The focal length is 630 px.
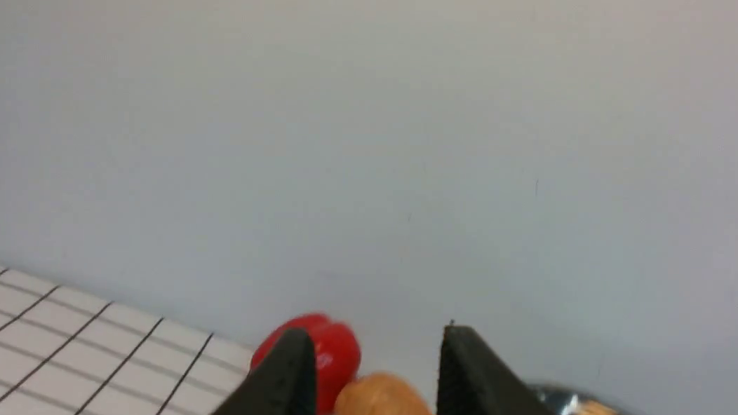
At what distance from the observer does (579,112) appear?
54.3cm

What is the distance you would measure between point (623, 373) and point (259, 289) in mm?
358

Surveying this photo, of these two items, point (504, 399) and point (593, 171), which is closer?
point (504, 399)

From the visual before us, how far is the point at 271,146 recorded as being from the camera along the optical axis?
21.59 inches

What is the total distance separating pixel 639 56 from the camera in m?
0.53

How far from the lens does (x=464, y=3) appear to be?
0.52 m

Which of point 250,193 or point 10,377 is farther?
point 250,193

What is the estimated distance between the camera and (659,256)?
58.2cm

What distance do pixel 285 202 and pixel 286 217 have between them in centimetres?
1.4

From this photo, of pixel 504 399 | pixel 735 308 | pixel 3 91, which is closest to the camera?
pixel 504 399

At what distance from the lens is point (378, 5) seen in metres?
0.51

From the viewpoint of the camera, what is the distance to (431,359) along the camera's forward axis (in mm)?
607

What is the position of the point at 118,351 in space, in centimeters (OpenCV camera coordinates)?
(-20.5, 11.8, 51.9)

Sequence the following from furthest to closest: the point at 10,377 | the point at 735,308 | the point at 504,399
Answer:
the point at 735,308 → the point at 10,377 → the point at 504,399

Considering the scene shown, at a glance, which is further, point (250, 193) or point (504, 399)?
point (250, 193)

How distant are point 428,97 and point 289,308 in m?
0.23

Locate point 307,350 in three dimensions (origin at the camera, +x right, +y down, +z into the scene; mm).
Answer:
(-10, 24, 104)

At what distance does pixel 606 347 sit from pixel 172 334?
0.41m

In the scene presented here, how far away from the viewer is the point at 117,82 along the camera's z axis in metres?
0.54

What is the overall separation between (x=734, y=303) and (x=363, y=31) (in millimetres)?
426

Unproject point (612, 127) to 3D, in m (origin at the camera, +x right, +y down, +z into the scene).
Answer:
(0.210, -0.069, 0.548)

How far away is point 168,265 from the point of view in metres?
0.58
